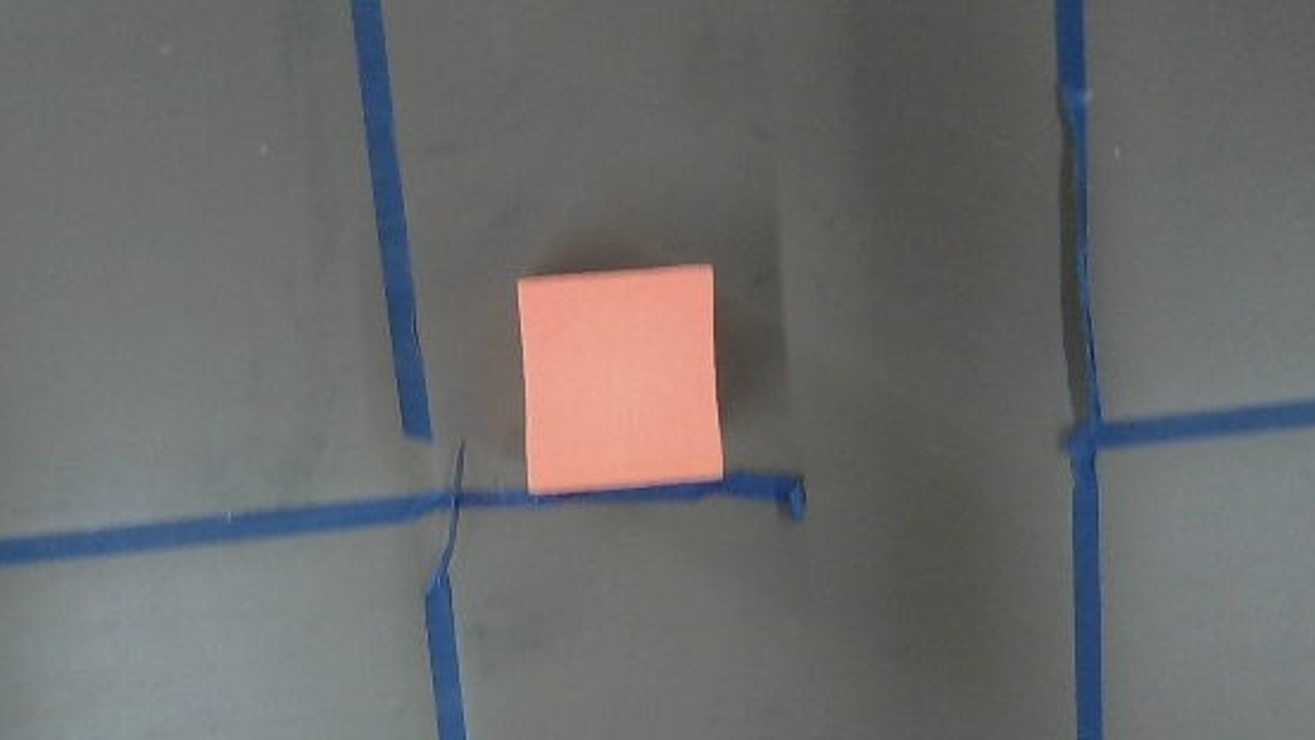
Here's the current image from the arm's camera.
Tell me if the orange block near 619,348 would slide into a 7.1 cm opening without touching the sides. True or false?
true
What's the depth to the orange block near 619,348 (centimeters)? Number only.
32.8
